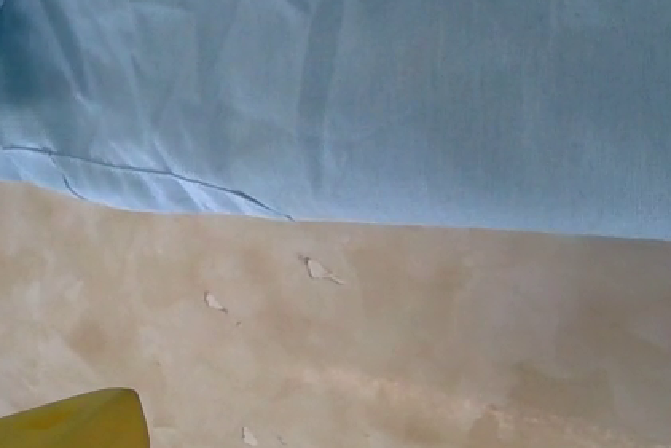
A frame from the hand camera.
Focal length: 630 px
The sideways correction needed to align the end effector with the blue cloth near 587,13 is 0.043 metres to the right.
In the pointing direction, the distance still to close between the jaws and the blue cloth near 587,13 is 0.086 metres.
